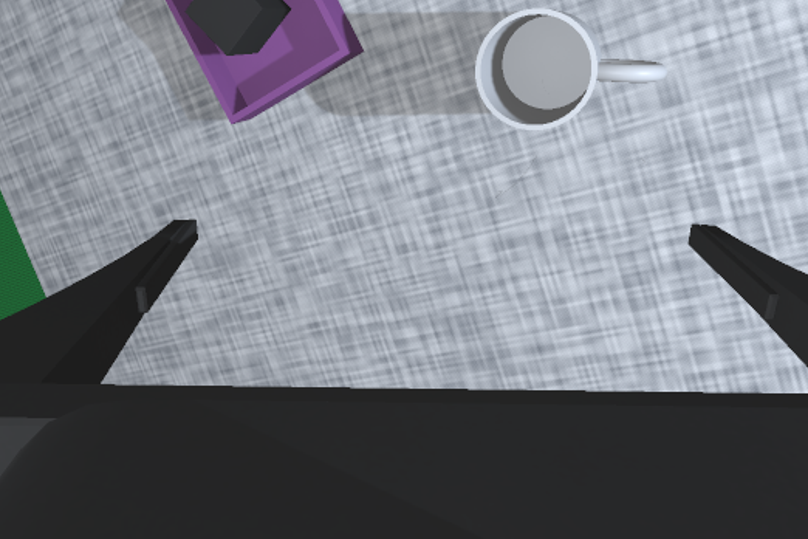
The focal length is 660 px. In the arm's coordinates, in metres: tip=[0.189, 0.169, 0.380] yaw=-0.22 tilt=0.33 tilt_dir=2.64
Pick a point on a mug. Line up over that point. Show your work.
Mug: at (547, 68)
Where the gripper would land: (568, 84)
Offset right in the picture ≈ -0.014 m
Offset up in the picture ≈ 0.009 m
Picture right, in the arm's axes = (cos(yaw), sin(yaw)) = (cos(-0.22), sin(-0.22)) = (0.976, -0.218)
Picture up, in the arm's axes = (-sin(yaw), cos(yaw)) = (0.218, 0.976)
Move = offset right × picture right + offset up × picture up = -0.014 × (0.976, -0.218) + 0.009 × (0.218, 0.976) = (-0.012, 0.012) m
Goal = tip + move = (0.189, 0.169) + (-0.012, 0.012) = (0.177, 0.181) m
Distance to move = √((-0.012)² + 0.012²) = 0.017 m
Lined up before the move (within 0.02 m)? 0.017 < 0.02, so yes
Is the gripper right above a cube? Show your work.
Cube: at (237, 10)
Where the gripper would land: (568, 84)
Offset right in the picture ≈ -0.219 m
Offset up in the picture ≈ 0.045 m
Picture right, in the arm's axes = (cos(yaw), sin(yaw)) = (cos(-0.22), sin(-0.22)) = (0.976, -0.218)
Picture up, in the arm's axes = (-sin(yaw), cos(yaw)) = (0.218, 0.976)
Move = offset right × picture right + offset up × picture up = -0.219 × (0.976, -0.218) + 0.045 × (0.218, 0.976) = (-0.204, 0.092) m
Goal = tip + move = (0.189, 0.169) + (-0.204, 0.092) = (-0.015, 0.261) m
Distance to move = √((-0.204)² + 0.092²) = 0.224 m
Lined up (within 0.02 m)? 0.224 ≥ 0.02, so no
